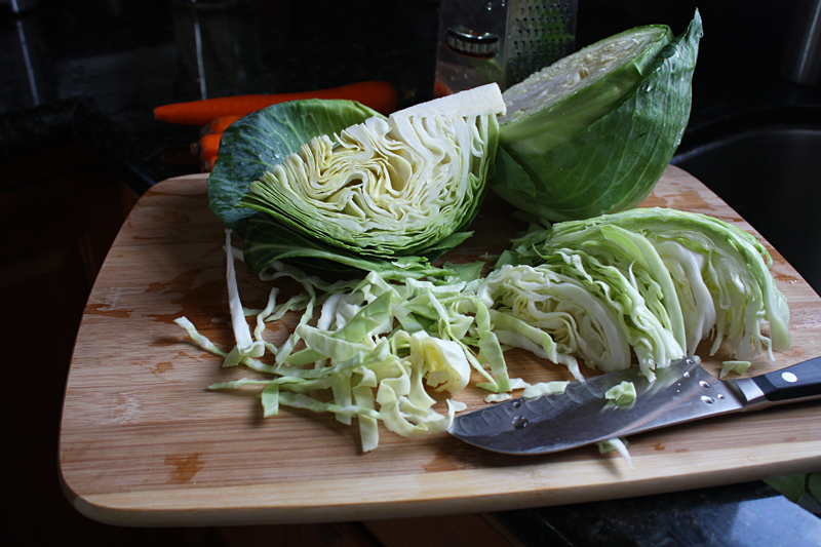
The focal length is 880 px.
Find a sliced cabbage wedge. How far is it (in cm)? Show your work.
Location: (390, 179)
Opposite edges: (240, 205), (495, 144)
Span in pixels = √((495 − 240)² + (205 − 144)²) = 262 px
Actual span ≈ 13.2 cm
Depth = focal length × actual span / span in pixels = 880 × 13.2 / 262 = 44.3 cm
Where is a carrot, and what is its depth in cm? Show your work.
Location: (257, 103)
Opposite edges: (154, 113), (394, 92)
Span in pixels = √((394 − 154)² + (113 − 92)²) = 241 px
Actual span ≈ 16.2 cm
Depth = focal length × actual span / span in pixels = 880 × 16.2 / 241 = 59.2 cm
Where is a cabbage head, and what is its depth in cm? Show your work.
Location: (597, 124)
Opposite edges: (507, 200), (700, 34)
Span in pixels = √((700 − 507)² + (200 − 34)²) = 255 px
Actual span ≈ 12.8 cm
Depth = focal length × actual span / span in pixels = 880 × 12.8 / 255 = 44.2 cm
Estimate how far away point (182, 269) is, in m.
0.43
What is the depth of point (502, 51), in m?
0.53
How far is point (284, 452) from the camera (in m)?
0.34
